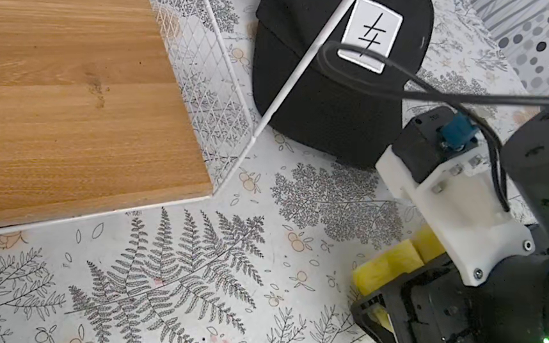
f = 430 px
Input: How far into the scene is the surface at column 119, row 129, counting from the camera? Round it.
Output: 30 centimeters.
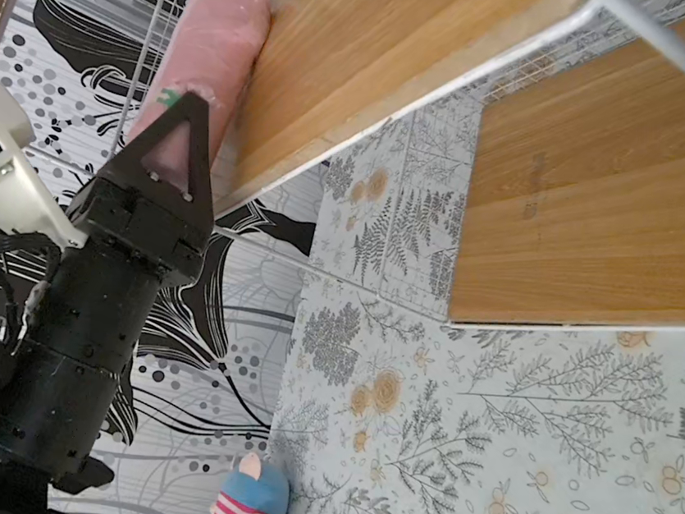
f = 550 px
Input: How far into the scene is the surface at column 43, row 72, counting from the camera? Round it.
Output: 64 centimeters.
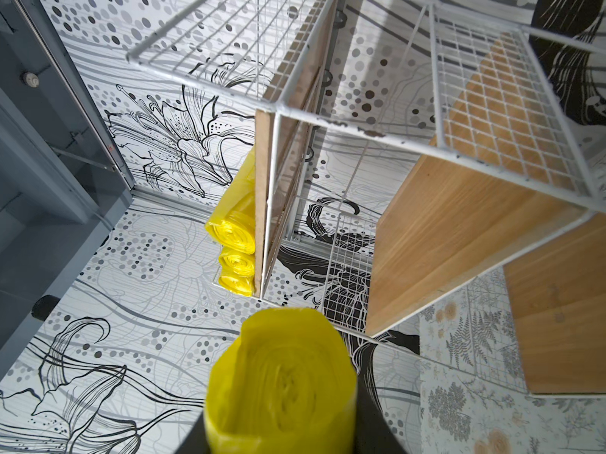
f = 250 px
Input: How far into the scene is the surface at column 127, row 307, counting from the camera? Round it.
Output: 65 centimeters.
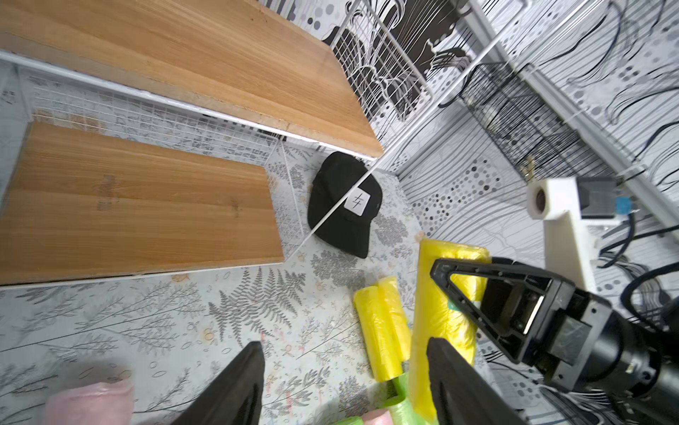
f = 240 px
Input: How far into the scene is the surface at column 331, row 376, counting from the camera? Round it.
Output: 36 centimeters.
